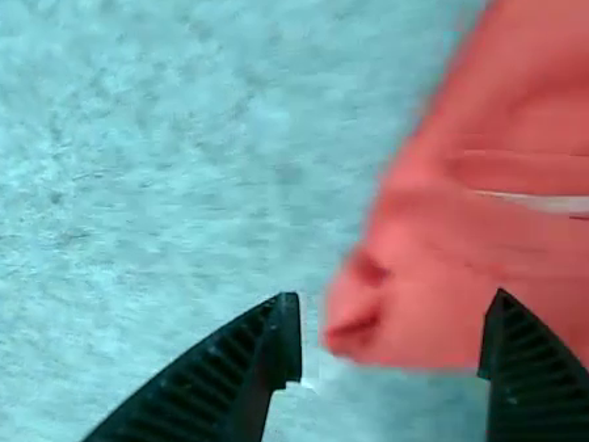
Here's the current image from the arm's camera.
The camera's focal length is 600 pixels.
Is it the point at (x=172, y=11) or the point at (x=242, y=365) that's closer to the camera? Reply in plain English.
The point at (x=242, y=365), by the look of it.
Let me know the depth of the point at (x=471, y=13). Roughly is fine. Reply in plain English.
Looks like 18 cm.
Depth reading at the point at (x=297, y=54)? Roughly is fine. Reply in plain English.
That's 18 cm.
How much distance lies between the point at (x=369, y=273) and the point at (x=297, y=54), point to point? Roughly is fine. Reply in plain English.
Straight line: 8 cm.
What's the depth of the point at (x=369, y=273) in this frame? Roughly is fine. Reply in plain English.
21 cm from the camera.
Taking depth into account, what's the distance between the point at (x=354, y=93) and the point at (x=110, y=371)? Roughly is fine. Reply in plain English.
Roughly 13 cm in a straight line.
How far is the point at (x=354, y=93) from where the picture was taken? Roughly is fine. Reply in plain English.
It's 19 cm away.
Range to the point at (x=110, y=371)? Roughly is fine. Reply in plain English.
The point at (x=110, y=371) sits about 22 cm away.
